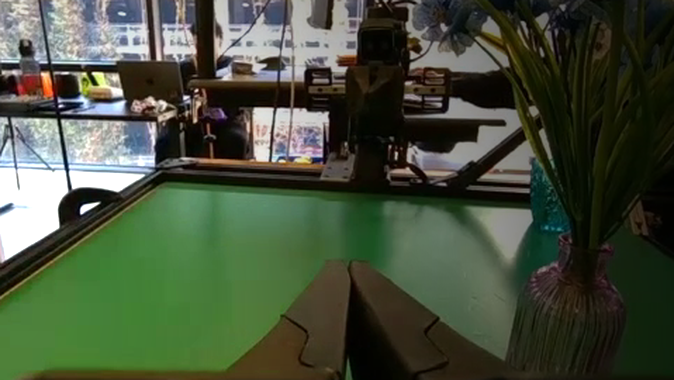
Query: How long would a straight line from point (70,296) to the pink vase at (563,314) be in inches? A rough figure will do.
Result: 17 inches.
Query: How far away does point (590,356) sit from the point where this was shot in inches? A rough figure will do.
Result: 11 inches.
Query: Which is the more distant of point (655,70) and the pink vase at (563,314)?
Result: The pink vase at (563,314).
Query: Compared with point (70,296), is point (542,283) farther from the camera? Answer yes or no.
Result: No.
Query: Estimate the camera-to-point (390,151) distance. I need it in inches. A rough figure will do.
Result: 31 inches.
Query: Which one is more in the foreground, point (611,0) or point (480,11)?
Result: Point (611,0).
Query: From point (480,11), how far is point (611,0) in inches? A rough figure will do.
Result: 3 inches.
